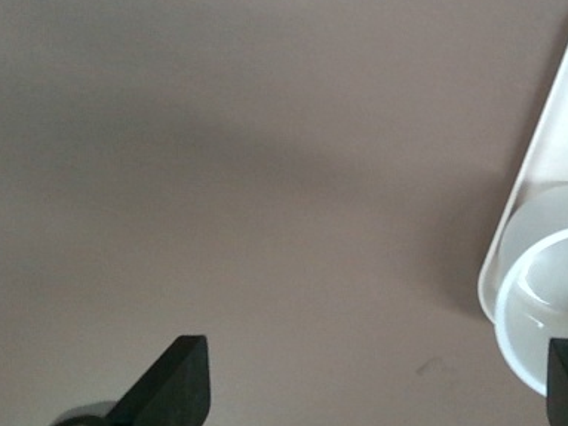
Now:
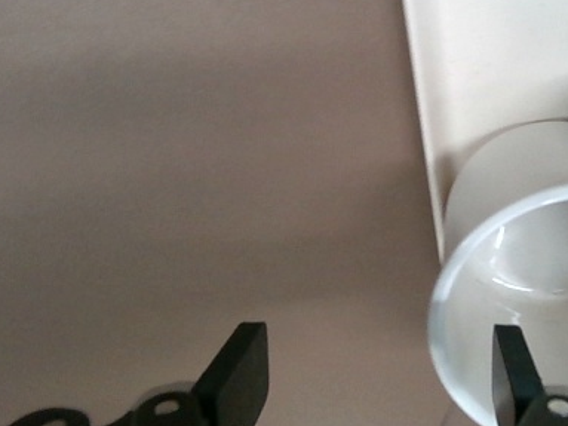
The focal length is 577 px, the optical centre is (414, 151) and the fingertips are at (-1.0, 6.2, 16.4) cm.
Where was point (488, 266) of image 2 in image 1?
[518, 268]
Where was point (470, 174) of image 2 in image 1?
[544, 201]
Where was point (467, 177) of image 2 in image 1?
[540, 202]
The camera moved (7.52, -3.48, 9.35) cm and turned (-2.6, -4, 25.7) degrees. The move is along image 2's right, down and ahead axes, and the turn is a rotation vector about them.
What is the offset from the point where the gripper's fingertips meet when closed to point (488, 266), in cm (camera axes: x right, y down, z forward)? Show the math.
In image 1: (518, 268)
Lens distortion: small
Without the rotation = (518, 268) rotated by (2.6, 4, -25.7) degrees = (594, 178)
Shift in x = 594 - 488 = 106 px
Pixels from centre = 594 - 414 = 180 px
Depth = (focal length × move right - pixels from centre × move ahead) / shift = (577 × 7.52 - 180 × 9.35) / 106 = (4339.04 - 1683) / 106 = 2656.04 / 106 = 25.1 cm
Right of the camera = (x - centre x) × depth / focal length = (488 - 414) × 25.1 / 577 = 3.2 cm
Down from the camera = (y - centre y) × depth / focal length = (266 - 151) × 25.1 / 577 = 5.0 cm
From the fingertips = (right, down, depth) - fingertips = (3.2, 5.0, 25.1) - (-1.0, 6.2, 16.4) = (4.2, -1.2, 8.7) cm
Would closing now pinch that exact spot? no
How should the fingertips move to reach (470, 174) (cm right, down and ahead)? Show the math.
In image 1: (544, 201)
Lens distortion: small
Without the rotation = (544, 201) rotated by (2.6, 4, -25.7) degrees = (589, 105)
Shift in x = 589 - 470 = 119 px
Pixels from centre = 589 - 414 = 175 px
Depth = (focal length × move right - pixels from centre × move ahead) / shift = (577 × 7.52 - 175 × 9.35) / 119 = (4339.04 - 1636.25) / 119 = 2702.79 / 119 = 22.7 cm
Right of the camera = (x - centre x) × depth / focal length = (470 - 414) × 22.7 / 577 = 2.2 cm
Down from the camera = (y - centre y) × depth / focal length = (174 - 151) × 22.7 / 577 = 0.9 cm
From the fingertips = (right, down, depth) - fingertips = (2.2, 0.9, 22.7) - (-1.0, 6.2, 16.4) = (3.2, -5.3, 6.3) cm
Would closing now pinch that exact spot? no
